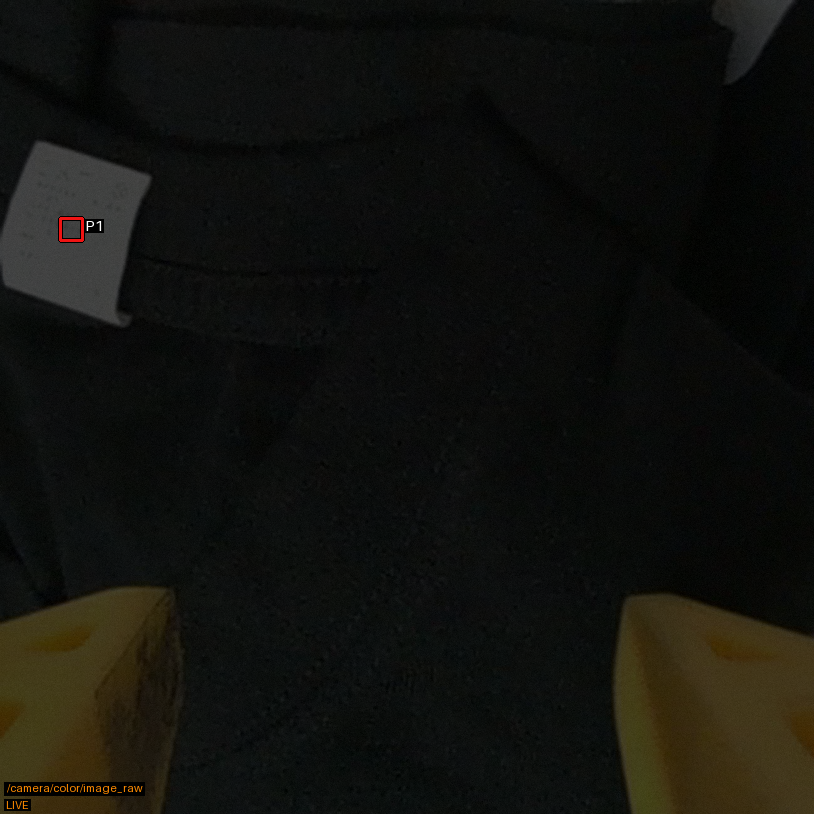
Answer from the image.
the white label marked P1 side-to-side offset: Left by 6 centimetres.
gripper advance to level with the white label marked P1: 9 centimetres.
